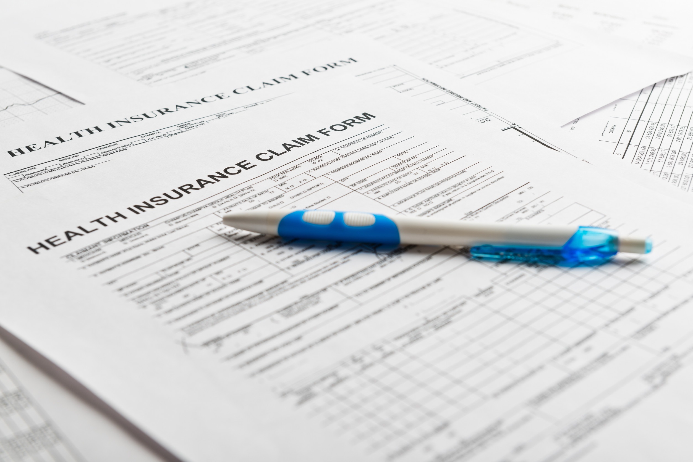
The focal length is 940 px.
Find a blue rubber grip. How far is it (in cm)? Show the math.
Position in the image: (339, 229)
Endpoints: (278, 226), (398, 233)
Span in pixels = √((398 − 278)² + (233 − 226)²) = 120 px
Real span ≈ 3.9 cm
Distance from the camera = focal length × real span / span in pixels = 940 × 3.9 / 120 = 30.6 cm
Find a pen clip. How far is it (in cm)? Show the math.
Position in the image: (561, 255)
Endpoints: (472, 257), (617, 244)
Span in pixels = √((617 − 472)² + (257 − 244)²) = 146 px
Real span ≈ 4.6 cm
Distance from the camera = focal length × real span / span in pixels = 940 × 4.6 / 146 = 29.6 cm
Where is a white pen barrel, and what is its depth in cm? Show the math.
Position in the image: (478, 233)
Endpoints: (399, 231), (574, 233)
Span in pixels = √((574 − 399)² + (233 − 231)²) = 175 px
Real span ≈ 5.5 cm
Distance from the camera = focal length × real span / span in pixels = 940 × 5.5 / 175 = 29.5 cm
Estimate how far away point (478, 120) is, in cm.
37.3
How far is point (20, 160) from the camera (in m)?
0.350
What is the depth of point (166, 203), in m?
0.324
